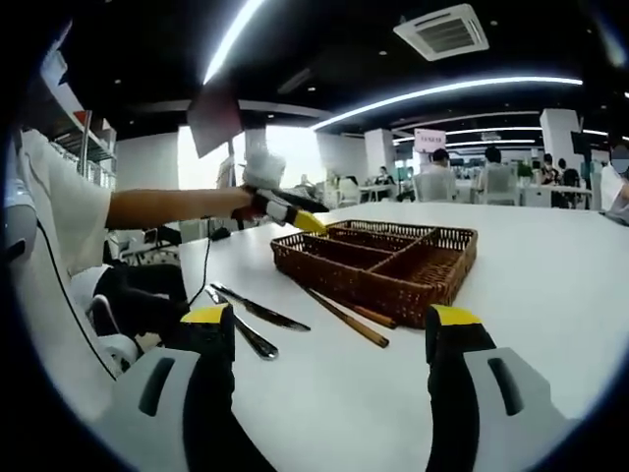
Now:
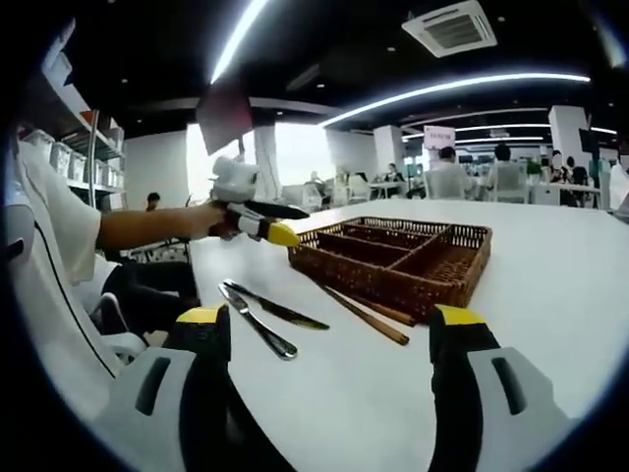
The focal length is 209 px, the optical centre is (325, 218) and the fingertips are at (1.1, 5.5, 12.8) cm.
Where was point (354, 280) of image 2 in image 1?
[336, 283]
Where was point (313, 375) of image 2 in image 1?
[295, 375]
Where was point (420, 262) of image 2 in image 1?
[403, 264]
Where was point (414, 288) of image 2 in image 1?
[395, 291]
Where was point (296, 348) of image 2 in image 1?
[277, 349]
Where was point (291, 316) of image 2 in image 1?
[274, 317]
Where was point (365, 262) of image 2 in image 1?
[346, 264]
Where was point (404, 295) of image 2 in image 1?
[384, 297]
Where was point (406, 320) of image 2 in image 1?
[387, 322]
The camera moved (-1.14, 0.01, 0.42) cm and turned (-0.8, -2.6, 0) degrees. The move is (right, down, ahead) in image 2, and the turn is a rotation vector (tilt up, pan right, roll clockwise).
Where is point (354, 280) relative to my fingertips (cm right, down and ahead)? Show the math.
In image 1: (336, 283)
Lens distortion: small
Without the rotation = (336, 283) rotated by (0.8, 2.6, 0) degrees = (345, 280)
Disparity in x = 345 - 354 = -9 px, too small to triangulate
Estimated depth ~ 26.9 cm
Right of the camera ~ 3.8 cm
Down from the camera ~ 8.4 cm
From the fingertips = (right, down, depth) - fingertips = (3.8, 8.4, 26.9) - (1.1, 5.5, 12.8) = (2.7, 2.9, 14.1) cm
Would the fingertips close on that exact spot? no
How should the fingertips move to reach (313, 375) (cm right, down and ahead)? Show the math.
In image 1: (295, 375)
Lens distortion: too large to triangulate
Estimated depth ~ 14.2 cm
Right of the camera ~ -1.1 cm
Down from the camera ~ 13.6 cm
From the fingertips = (right, down, depth) - fingertips = (-1.1, 13.6, 14.2) - (1.1, 5.5, 12.8) = (-2.2, 8.1, 1.4) cm
Would the fingertips close on that exact spot? no
